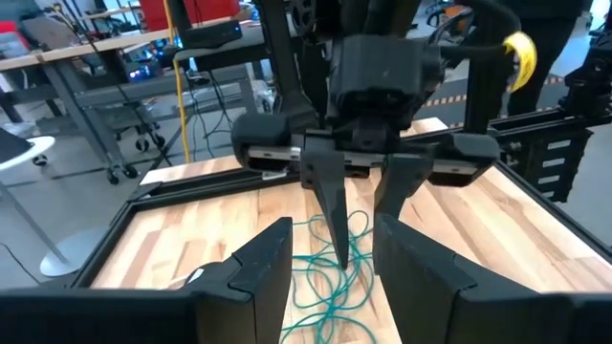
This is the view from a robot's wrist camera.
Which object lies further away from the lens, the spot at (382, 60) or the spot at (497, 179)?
spot at (497, 179)
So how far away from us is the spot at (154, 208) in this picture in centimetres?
65.4
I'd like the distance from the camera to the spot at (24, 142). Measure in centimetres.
144.4
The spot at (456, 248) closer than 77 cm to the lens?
yes
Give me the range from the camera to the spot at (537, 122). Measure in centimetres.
65.9
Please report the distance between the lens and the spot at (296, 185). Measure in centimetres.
63.7
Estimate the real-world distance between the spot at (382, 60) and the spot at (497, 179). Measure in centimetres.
47.6
